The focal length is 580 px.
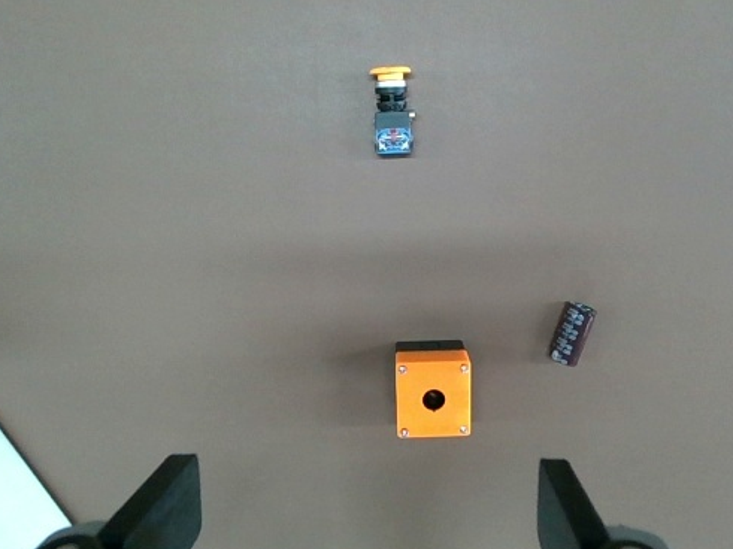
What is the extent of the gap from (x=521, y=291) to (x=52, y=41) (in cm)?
51.7

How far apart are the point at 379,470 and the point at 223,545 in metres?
0.20

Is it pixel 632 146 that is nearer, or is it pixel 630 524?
pixel 632 146

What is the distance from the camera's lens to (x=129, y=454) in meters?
0.65

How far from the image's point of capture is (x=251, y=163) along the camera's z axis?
57.8 cm

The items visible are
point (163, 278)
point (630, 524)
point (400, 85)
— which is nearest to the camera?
point (400, 85)

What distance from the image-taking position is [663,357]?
1.975ft

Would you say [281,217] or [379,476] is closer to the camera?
[281,217]

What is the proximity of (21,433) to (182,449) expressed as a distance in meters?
0.17

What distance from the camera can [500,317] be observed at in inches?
23.64

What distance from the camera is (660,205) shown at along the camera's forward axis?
56.7 cm

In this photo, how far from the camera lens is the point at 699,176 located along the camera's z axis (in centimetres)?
55.8

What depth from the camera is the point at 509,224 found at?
57.9 cm

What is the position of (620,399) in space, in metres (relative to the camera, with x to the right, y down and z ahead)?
(0.279, 0.137, 0.615)

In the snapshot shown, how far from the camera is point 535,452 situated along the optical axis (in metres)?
0.63

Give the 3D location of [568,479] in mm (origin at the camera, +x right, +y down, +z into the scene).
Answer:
(47, 48, 131)

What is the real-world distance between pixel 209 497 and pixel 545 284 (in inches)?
17.22

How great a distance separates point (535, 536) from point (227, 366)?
15.69 inches

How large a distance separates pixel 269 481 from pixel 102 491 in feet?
0.61

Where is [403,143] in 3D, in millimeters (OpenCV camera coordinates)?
(35, -122, 537)

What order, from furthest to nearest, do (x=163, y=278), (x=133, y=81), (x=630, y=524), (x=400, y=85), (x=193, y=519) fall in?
(x=630, y=524) → (x=163, y=278) → (x=133, y=81) → (x=400, y=85) → (x=193, y=519)

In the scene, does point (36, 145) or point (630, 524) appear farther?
point (630, 524)

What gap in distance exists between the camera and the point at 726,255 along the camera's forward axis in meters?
0.57
